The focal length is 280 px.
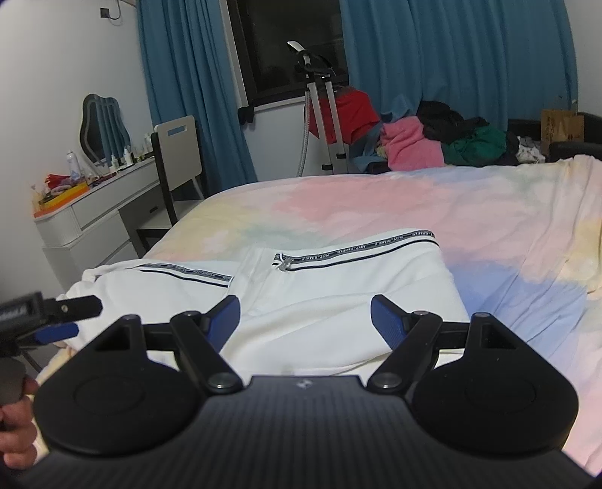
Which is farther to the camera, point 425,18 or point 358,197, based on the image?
point 425,18

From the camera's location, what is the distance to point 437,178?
0.64m

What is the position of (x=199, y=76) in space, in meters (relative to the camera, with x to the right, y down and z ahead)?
(-0.754, -1.124, 1.650)

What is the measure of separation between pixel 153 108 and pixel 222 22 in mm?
855

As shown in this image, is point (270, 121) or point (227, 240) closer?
point (227, 240)

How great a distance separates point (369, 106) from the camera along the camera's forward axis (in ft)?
4.27

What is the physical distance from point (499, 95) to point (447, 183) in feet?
4.36

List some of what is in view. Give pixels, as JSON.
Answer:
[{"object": "pastel tie-dye sheet", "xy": [489, 210]}]

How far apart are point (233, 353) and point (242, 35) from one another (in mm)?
2114

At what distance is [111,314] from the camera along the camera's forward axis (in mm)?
361

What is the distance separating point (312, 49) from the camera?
5.248 feet

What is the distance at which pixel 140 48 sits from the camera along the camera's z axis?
158.0 centimetres

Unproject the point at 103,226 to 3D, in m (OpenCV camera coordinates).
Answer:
(-0.980, -0.041, 1.101)

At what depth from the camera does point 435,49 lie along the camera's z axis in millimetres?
1306

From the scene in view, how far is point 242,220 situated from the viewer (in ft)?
2.11

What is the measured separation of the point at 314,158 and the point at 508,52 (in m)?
1.55

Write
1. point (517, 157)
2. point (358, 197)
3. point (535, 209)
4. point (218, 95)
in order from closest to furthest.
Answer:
point (535, 209) → point (358, 197) → point (517, 157) → point (218, 95)

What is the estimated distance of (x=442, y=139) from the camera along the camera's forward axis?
1.27m
